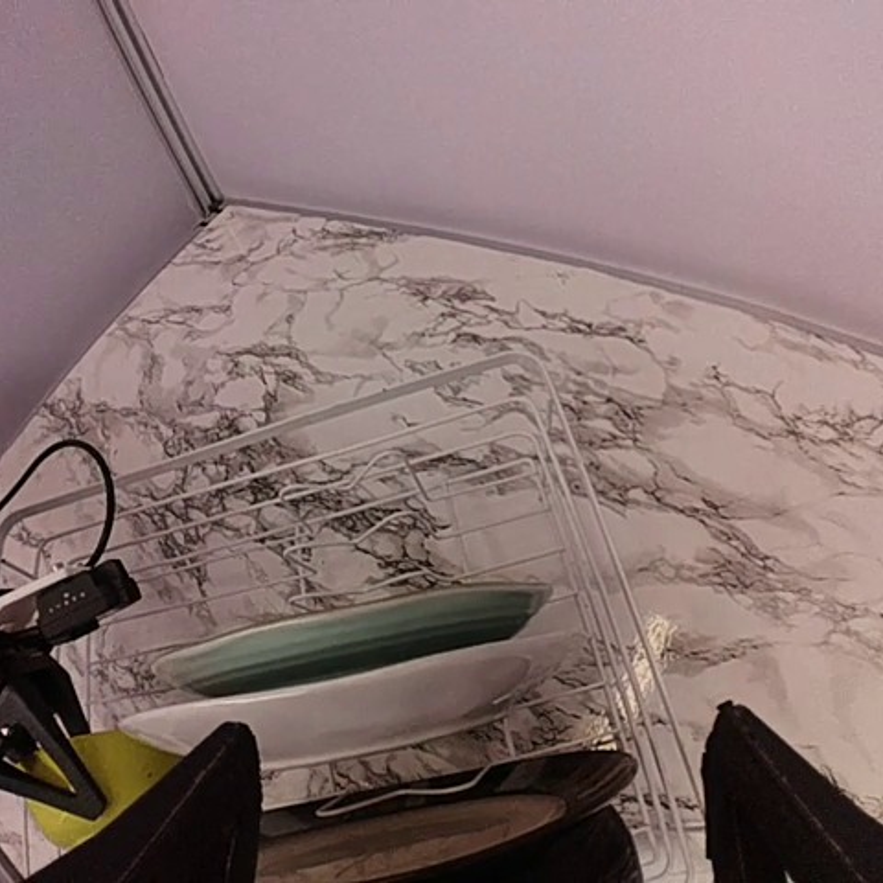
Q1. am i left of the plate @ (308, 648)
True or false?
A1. False.

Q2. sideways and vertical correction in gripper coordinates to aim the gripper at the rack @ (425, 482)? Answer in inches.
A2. It's 1.2 inches left and 5.8 inches down.

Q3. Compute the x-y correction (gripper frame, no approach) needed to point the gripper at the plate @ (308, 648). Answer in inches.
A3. It's 2.2 inches left and 2.6 inches down.

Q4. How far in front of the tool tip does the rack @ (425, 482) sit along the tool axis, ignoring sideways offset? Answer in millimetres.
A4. Around 345 millimetres to go.

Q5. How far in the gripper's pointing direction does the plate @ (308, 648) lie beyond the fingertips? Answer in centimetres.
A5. 9.1 centimetres ahead.

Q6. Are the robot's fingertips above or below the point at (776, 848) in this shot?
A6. In the shot, the robot's fingertips are above the point at (776, 848).

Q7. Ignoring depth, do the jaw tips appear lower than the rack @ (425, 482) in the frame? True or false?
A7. True.

